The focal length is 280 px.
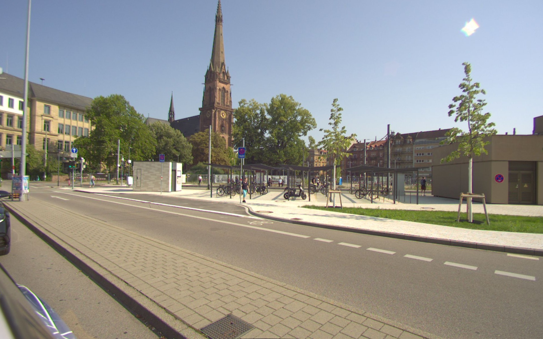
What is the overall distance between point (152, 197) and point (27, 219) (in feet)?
40.5

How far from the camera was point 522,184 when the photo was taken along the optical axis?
61.2 ft

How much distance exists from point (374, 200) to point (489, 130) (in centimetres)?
1241

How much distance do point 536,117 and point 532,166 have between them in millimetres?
11587

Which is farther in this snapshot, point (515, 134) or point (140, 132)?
point (140, 132)

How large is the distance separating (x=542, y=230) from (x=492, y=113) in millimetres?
4057

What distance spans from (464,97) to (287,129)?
52.9 metres

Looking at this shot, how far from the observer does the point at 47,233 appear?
6.54m

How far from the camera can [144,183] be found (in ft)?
88.0

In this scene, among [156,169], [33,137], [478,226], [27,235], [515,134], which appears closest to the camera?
[27,235]

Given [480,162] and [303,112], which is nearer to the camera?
[480,162]

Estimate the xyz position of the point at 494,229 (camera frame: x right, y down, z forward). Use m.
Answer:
(7.17, 1.88, 8.90)

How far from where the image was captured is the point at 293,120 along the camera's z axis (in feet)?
212

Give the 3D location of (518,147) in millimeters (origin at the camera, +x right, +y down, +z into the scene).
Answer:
(16549, -1353, 18559)

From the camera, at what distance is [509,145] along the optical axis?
18.7m

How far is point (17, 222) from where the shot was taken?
349 inches

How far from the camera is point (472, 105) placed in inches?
415

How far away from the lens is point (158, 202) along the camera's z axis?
690 inches

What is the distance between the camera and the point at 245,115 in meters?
69.0

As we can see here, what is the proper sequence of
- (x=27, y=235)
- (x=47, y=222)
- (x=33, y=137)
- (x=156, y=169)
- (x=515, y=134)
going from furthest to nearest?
(x=33, y=137) > (x=156, y=169) > (x=515, y=134) > (x=47, y=222) > (x=27, y=235)

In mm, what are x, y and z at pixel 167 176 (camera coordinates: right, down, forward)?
(-9368, 713, 26512)

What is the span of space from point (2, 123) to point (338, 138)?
261ft

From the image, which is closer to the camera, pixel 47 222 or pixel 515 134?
pixel 47 222
